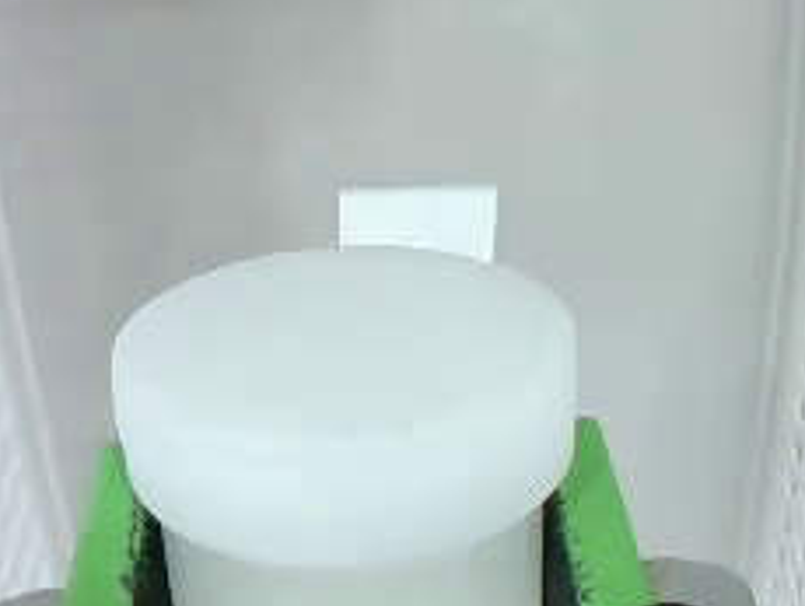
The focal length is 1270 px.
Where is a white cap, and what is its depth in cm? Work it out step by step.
Position in the image: (344, 404)
Endpoints: (117, 408), (572, 408)
Span in pixels = 572 - 117 = 455 px
True span: about 4.7 cm
Depth = focal length * true span / span in pixels = 1270 * 4.7 / 455 = 13.1 cm
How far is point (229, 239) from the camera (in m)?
0.281
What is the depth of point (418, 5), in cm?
26.1
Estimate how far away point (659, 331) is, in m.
0.296
